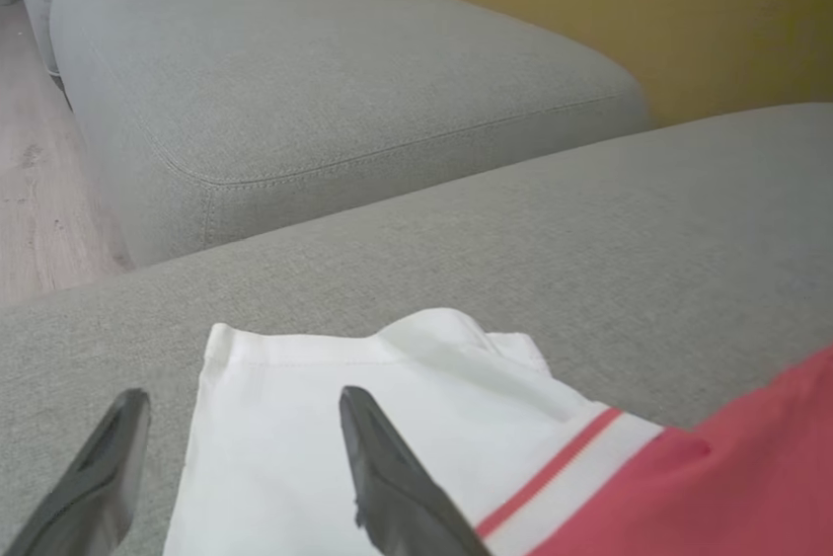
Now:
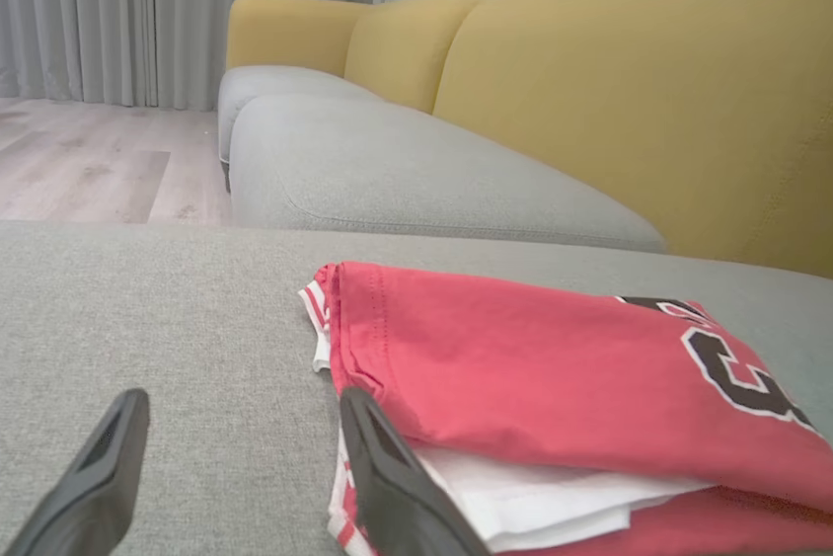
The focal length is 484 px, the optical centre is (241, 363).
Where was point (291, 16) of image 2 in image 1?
out of view
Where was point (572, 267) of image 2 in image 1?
[673, 243]
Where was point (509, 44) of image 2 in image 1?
out of view
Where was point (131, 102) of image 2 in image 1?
out of view
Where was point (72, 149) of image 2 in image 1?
out of view
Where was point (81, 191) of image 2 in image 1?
out of view
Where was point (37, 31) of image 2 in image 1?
out of view
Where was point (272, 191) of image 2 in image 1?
[137, 143]
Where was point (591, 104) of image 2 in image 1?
out of view
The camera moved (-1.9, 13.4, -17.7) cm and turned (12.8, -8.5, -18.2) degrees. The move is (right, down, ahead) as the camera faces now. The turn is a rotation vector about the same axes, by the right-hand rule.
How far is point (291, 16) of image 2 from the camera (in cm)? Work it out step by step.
Same point in image 1: out of view, so can't triangulate
Depth: about 228.0 cm
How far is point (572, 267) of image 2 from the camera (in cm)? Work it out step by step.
Same point in image 1: (673, 243)
Lens distortion: too large to triangulate
Depth: about 36.4 cm
